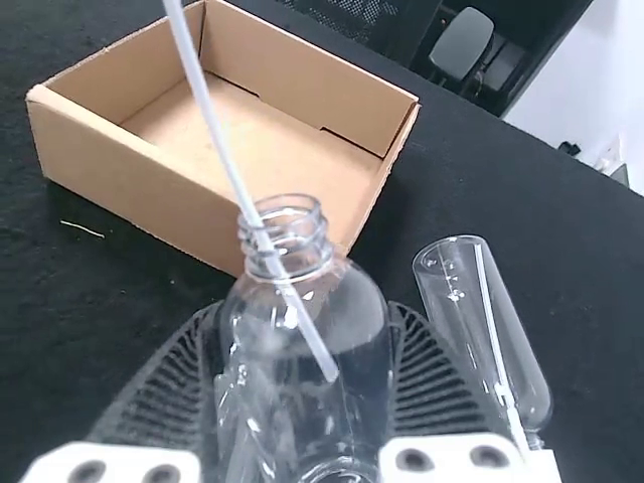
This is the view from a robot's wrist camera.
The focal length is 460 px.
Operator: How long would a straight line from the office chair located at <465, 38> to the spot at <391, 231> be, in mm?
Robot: Approximately 571 mm
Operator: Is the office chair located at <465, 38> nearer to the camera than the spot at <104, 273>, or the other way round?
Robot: The spot at <104, 273>
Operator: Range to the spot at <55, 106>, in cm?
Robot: Approximately 19.3 cm
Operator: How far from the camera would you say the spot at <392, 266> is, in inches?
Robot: Approximately 10.0 in
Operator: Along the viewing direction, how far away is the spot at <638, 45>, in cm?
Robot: Approximately 102.6 cm
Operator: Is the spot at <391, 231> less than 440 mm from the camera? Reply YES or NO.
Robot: YES
